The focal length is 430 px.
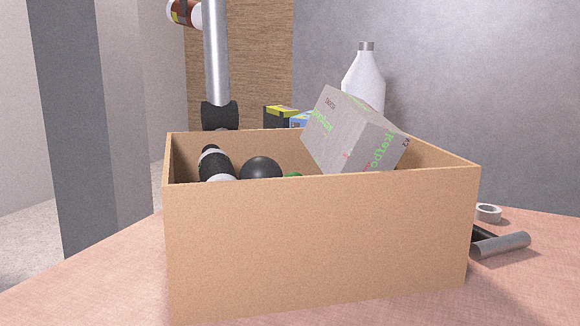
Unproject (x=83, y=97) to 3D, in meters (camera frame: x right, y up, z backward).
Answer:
(-0.739, 0.235, -1.537)

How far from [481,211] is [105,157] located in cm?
129.6

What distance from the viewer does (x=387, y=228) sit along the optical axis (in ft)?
1.709

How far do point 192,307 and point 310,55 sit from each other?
3.084 feet

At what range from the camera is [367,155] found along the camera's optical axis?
54.7 centimetres

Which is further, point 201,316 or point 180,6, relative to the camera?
point 180,6

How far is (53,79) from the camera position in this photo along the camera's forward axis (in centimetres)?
157.7

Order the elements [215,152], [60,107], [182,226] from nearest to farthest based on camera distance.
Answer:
[182,226]
[215,152]
[60,107]

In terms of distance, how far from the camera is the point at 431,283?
0.562 meters

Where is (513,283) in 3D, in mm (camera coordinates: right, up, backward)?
(306, -165, -587)

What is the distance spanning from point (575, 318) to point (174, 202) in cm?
49.2

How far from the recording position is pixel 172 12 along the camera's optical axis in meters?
0.942

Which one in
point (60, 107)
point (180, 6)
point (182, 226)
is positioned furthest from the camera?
point (60, 107)

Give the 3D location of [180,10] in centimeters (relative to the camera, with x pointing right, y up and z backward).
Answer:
(-23.7, 33.0, -92.7)

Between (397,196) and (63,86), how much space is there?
1459 mm

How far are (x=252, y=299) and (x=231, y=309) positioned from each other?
2.7 cm

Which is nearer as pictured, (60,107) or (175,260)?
(175,260)

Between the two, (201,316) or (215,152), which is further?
(215,152)

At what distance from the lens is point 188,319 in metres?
0.490

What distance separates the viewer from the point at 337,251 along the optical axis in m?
0.513

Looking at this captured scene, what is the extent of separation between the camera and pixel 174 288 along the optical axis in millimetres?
475

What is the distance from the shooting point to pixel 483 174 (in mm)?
1160

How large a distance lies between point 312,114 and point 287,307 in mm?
301
